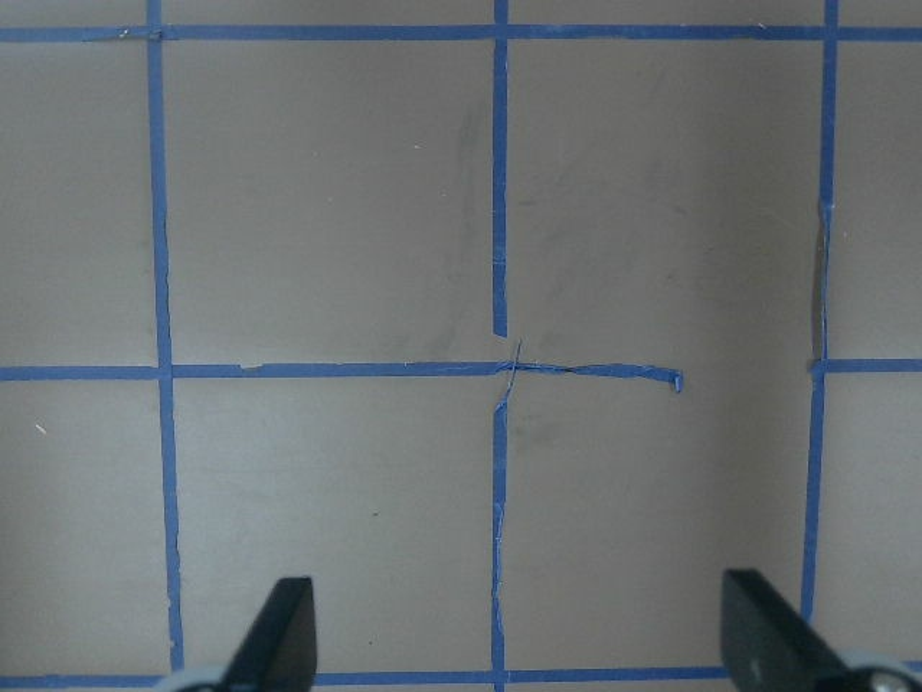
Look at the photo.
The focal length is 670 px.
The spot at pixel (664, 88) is 0.000 m above the work surface.
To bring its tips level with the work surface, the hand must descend 0.332 m.
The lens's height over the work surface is 0.487 m.
